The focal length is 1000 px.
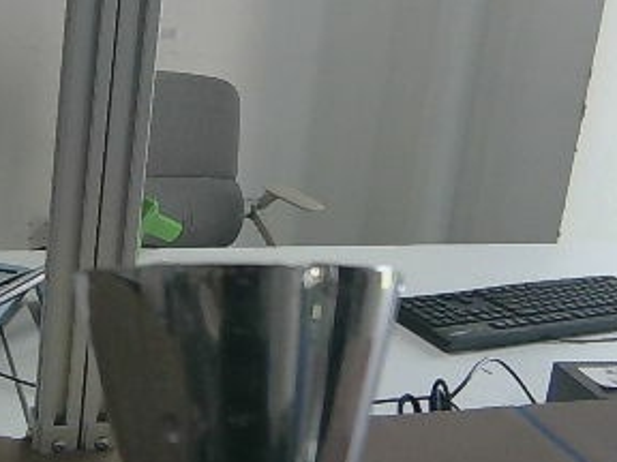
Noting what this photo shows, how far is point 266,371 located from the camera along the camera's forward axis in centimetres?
12.4

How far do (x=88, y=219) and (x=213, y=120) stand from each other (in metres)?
1.68

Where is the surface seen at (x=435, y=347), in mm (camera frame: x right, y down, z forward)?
(156, 144, 1303)

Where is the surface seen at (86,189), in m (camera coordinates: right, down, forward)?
(-0.153, -0.028, 0.679)

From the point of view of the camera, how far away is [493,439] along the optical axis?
0.87 m

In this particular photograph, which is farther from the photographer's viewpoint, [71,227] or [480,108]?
[480,108]

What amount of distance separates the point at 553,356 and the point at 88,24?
0.87 meters

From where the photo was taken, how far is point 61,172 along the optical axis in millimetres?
673

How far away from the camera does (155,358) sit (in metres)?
0.13

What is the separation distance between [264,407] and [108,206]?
581 millimetres

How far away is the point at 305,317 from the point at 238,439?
0.02 m

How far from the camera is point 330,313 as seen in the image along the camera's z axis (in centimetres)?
12.7

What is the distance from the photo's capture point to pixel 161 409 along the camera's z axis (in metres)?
0.13

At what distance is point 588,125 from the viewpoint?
248.4 centimetres

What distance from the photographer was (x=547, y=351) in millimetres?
1336

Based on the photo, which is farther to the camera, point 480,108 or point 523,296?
point 480,108

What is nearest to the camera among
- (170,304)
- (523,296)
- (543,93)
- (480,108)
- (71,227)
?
(170,304)

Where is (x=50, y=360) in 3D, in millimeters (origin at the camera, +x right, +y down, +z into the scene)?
(-185, 94, 709)

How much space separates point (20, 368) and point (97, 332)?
990 millimetres

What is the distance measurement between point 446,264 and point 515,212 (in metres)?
1.08

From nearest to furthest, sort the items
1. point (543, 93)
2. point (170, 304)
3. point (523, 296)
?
1. point (170, 304)
2. point (523, 296)
3. point (543, 93)

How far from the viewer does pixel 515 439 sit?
2.866ft

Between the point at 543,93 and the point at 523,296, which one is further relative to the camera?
the point at 543,93
